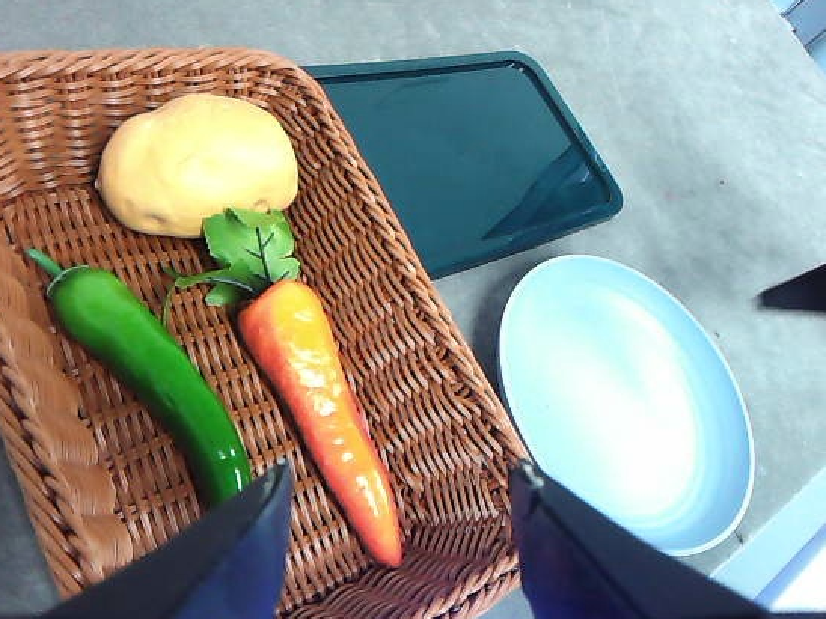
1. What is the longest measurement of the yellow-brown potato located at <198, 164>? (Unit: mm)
~90mm
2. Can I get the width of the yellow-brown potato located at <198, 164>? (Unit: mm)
~55mm
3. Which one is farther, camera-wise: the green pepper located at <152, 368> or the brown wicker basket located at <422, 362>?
the brown wicker basket
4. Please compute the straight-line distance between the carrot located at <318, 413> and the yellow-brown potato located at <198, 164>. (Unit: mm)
~122mm
